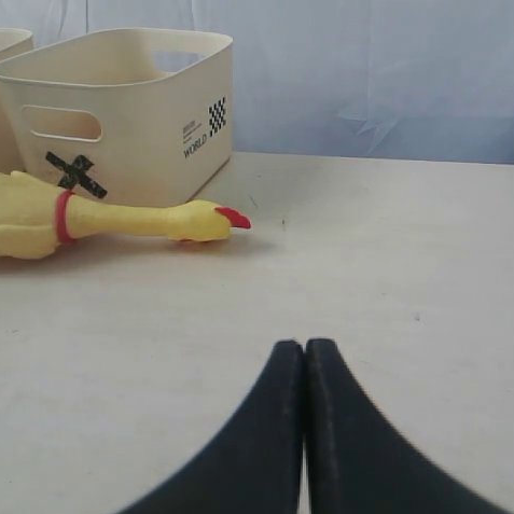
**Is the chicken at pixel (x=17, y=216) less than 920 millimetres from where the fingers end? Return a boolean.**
true

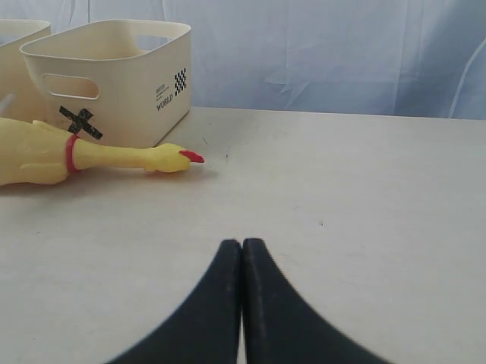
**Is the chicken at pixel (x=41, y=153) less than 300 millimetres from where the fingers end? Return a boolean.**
false

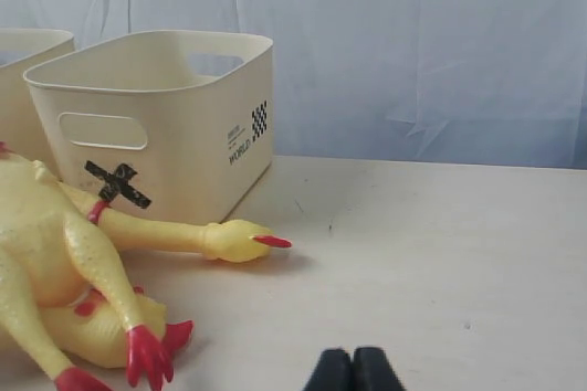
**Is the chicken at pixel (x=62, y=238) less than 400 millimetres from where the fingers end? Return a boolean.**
true

